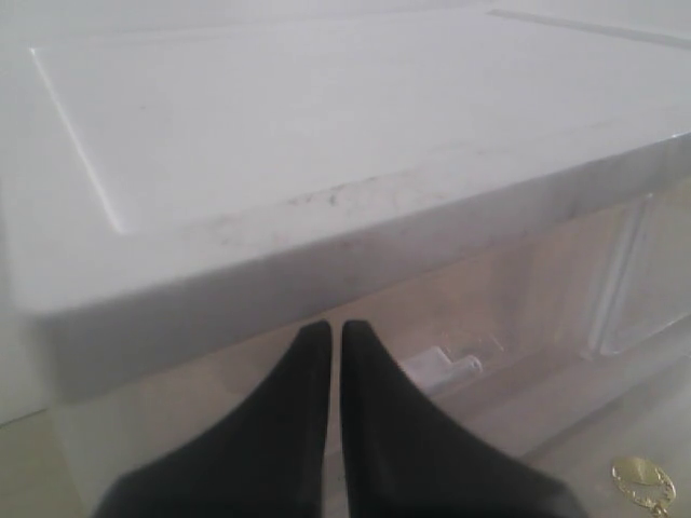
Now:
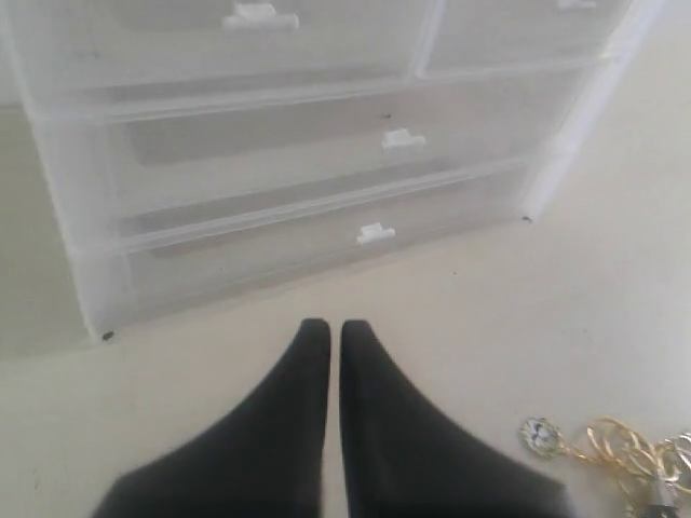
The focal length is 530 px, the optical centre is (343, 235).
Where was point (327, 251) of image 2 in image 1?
out of view
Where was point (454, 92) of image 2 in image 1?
[640, 349]
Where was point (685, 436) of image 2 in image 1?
out of view
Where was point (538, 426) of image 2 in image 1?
out of view
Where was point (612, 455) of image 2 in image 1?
out of view
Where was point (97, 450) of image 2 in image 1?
out of view
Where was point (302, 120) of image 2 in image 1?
hidden
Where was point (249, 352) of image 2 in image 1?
out of view
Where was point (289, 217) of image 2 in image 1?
out of view
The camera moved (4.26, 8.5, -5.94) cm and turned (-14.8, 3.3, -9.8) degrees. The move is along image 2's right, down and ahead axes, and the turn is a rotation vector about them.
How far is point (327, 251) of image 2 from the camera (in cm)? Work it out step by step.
In image 1: out of view, so can't triangulate
Estimated depth: about 35.9 cm
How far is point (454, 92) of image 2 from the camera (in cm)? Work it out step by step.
In image 1: (640, 349)
Lens distortion: small
Corrected for the turn = (640, 349) rotated by (14.8, -3.3, 9.8) degrees = (582, 253)
Parallax in y = 253 - 92 = 161 px
Pixels from centre = 253 - 235 = 18 px
Depth = (focal length * move down - pixels from centre * move ahead) / parallax = (530 * 8.5 - 18 * (-5.94)) / 161 = (4505 - (-106.92)) / 161 = 4611.92 / 161 = 28.6 cm
